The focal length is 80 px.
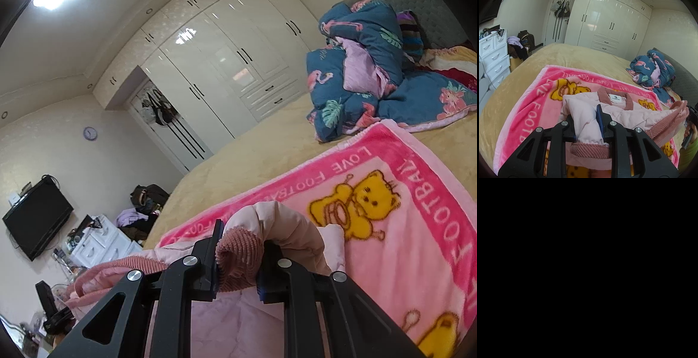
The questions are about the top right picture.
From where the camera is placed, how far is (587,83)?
21.48 inches

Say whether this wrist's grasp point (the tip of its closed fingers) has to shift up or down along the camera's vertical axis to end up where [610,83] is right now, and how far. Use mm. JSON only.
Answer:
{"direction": "up", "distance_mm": 60}

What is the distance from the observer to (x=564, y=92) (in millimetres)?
440

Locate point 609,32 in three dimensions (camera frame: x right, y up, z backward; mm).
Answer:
(614, 1566, -2026)

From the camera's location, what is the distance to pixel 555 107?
355 mm

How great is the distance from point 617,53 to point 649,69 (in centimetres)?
182.5

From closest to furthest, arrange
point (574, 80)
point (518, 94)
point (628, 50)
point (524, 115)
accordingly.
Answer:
point (524, 115), point (518, 94), point (574, 80), point (628, 50)

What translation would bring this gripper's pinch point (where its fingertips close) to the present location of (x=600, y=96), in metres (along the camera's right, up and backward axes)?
(0.063, -0.014, -0.301)

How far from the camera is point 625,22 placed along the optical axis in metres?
1.761

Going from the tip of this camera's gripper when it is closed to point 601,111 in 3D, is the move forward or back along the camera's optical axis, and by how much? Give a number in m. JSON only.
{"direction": "back", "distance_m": 0.031}

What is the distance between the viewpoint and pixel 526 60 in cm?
61.6

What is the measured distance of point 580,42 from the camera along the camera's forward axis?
2.205 meters

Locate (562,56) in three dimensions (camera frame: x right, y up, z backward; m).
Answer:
(-0.276, 0.328, -0.841)

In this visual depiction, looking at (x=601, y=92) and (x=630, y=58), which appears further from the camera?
(x=630, y=58)

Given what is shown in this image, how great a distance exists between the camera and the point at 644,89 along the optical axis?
2.405ft

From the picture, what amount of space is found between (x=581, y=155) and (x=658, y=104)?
89.6cm

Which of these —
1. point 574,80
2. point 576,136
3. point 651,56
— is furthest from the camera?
point 651,56

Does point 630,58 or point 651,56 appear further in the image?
point 630,58

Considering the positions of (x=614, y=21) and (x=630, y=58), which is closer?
(x=614, y=21)

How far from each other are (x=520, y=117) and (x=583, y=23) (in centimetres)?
244.5

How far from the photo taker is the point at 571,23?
1795 millimetres

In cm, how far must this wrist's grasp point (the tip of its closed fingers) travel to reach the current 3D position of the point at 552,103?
28.9

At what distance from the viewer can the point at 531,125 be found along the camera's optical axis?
250 mm

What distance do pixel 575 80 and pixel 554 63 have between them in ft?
1.008

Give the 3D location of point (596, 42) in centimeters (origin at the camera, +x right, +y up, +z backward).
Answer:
(25.3, 129.2, -222.7)

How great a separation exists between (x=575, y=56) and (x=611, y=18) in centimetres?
194.5

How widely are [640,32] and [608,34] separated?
1.126 metres
